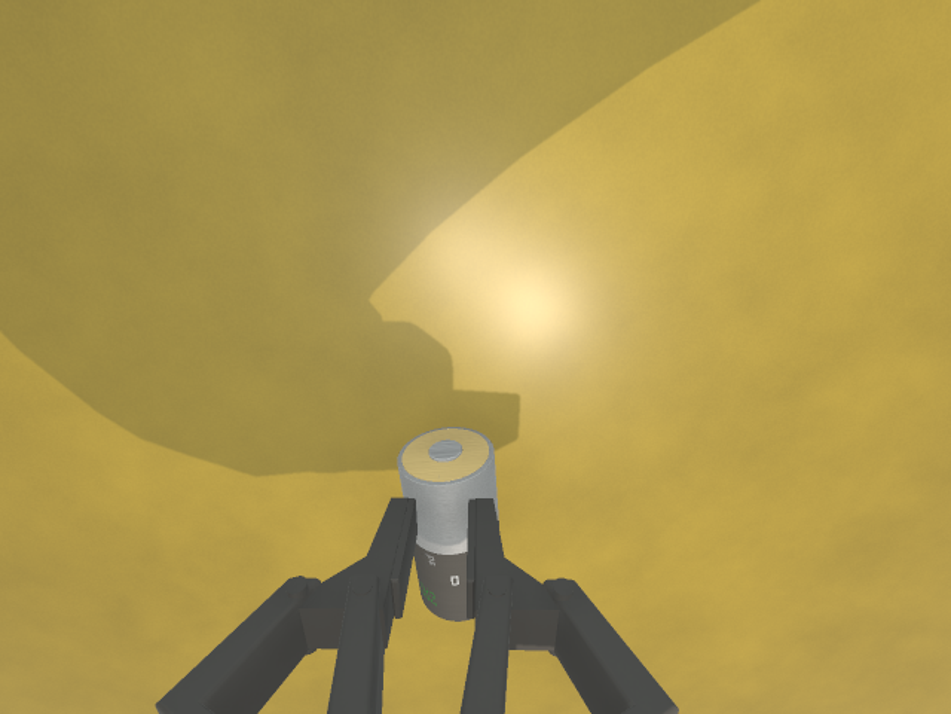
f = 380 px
To touch the battery, the robot must shift its gripper 0 mm left, 3 mm up and 0 mm back.
To touch the spot at pixel (651, 238), the robot must shift its gripper 67 mm right, 80 mm up and 35 mm forward.
To touch the spot at pixel (474, 174), the robot must shift its gripper 10 mm right, 99 mm up and 33 mm forward.
To touch the spot at pixel (532, 686), the robot must shift its gripper 41 mm right, 150 mm down and 33 mm forward.
